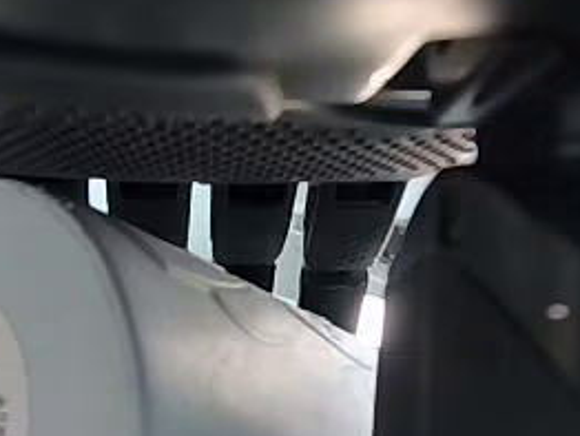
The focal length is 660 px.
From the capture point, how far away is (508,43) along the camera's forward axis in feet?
0.176

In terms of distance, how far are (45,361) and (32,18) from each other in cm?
2.9

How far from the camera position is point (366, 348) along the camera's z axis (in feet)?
0.340

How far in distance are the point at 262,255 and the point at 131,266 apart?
0.224 feet

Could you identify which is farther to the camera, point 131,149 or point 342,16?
point 131,149

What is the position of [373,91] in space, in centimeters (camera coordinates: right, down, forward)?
(0.7, -1.0, 6.1)

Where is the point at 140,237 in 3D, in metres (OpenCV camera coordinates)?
(-0.016, 0.002, 0.072)

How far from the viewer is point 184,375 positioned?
0.189ft

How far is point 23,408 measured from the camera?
0.058 m

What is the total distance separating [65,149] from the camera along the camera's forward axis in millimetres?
78

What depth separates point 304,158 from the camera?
81 millimetres

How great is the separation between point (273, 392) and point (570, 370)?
30 mm

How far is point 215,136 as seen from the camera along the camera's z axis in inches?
2.91

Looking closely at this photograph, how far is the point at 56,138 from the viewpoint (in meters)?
0.074

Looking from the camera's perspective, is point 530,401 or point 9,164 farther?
point 9,164

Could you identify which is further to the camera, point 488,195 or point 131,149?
point 131,149

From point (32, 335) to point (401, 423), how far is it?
0.118 feet

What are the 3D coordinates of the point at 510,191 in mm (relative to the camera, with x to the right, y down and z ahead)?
(16, -2, 52)

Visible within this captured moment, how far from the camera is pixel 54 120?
0.225 ft
